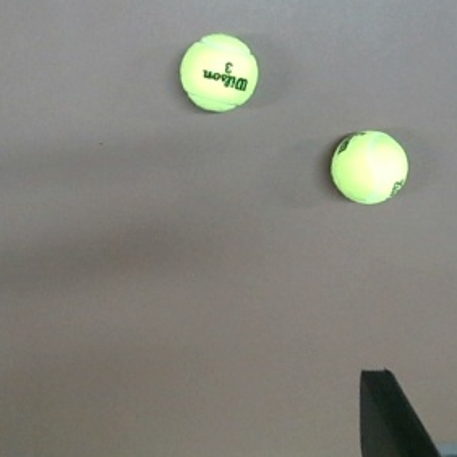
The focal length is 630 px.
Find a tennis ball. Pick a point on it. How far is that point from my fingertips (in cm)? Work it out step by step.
Where the fingertips would meet: at (176, 383), depth: about 16.4 cm
Tennis ball: at (219, 64), depth: about 53.7 cm
Forward = object depth - fingertip depth = 53.7 - 16.4 = 37.3 cm
Right of the fingertips: about 1.2 cm
Down from the fingertips: about -13.7 cm
Total distance = sqrt(forward^2 + right^2 + down^2) = sqrt(37.3^2 + 1.2^2 + (-13.7)^2) = 39.8 cm
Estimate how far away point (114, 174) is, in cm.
61.8
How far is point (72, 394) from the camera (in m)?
0.66
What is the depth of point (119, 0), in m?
0.59
